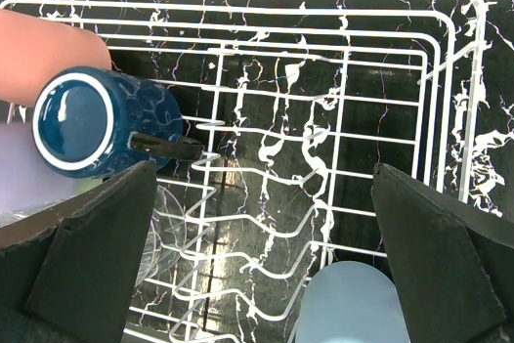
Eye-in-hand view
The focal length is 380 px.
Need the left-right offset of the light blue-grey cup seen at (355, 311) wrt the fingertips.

Right 2 inches

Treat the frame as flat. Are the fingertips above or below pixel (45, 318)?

Above

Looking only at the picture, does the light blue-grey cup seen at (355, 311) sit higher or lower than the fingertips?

Lower

